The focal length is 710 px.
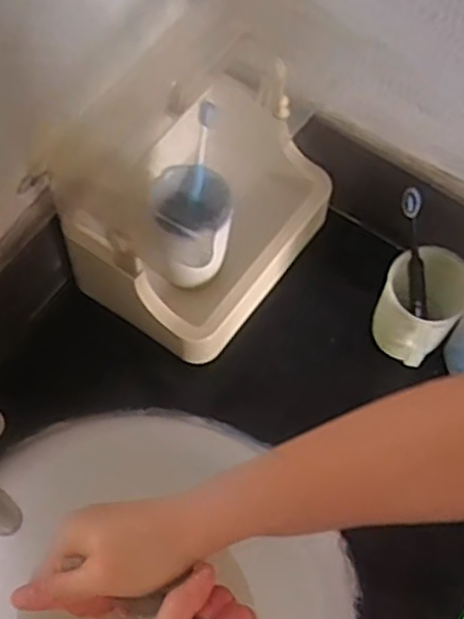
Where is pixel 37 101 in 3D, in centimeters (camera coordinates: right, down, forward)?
(-16.2, -16.5, 62.7)

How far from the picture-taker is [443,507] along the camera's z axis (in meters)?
0.395

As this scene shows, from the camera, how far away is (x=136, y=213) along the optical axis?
2.043ft

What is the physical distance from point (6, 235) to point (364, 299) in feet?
1.469

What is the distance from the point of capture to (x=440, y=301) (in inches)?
28.64

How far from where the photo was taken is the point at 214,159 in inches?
33.14

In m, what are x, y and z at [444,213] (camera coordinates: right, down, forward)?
(0.217, -0.090, 0.760)

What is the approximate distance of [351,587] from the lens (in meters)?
0.645

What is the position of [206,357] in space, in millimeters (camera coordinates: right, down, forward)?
(-27, 55, 749)

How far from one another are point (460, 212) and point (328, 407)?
0.777ft

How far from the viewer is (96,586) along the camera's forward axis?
375 millimetres

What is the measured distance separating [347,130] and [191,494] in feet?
1.594

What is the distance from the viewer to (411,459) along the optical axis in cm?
39.6

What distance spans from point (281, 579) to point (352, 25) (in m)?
0.507

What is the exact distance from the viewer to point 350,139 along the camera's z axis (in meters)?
0.773

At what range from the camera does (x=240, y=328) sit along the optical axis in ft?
2.502

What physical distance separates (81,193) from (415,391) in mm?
353

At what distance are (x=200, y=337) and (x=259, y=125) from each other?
24.2cm
